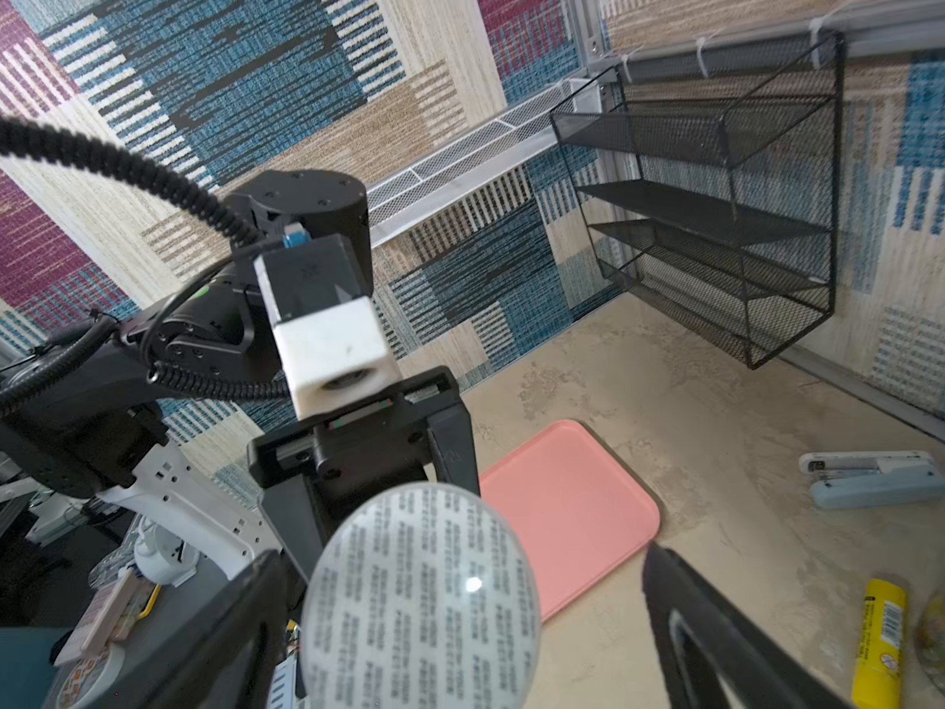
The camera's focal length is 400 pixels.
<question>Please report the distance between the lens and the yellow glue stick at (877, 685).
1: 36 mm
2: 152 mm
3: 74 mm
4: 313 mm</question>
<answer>4</answer>
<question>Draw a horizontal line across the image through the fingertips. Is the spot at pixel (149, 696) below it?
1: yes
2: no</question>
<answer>1</answer>
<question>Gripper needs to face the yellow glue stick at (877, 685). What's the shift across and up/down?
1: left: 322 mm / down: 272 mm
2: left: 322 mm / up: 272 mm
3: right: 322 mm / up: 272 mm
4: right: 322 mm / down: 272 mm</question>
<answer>4</answer>
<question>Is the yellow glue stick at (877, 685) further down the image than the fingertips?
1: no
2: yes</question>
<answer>2</answer>
